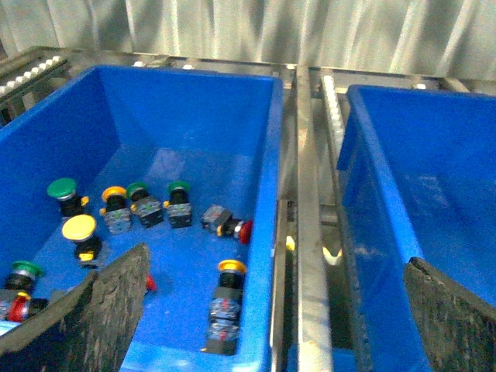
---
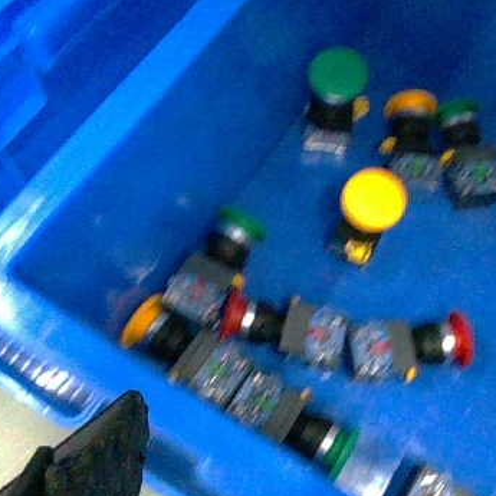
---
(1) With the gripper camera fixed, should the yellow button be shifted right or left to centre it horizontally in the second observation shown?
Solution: left
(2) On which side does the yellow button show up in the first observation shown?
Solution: left
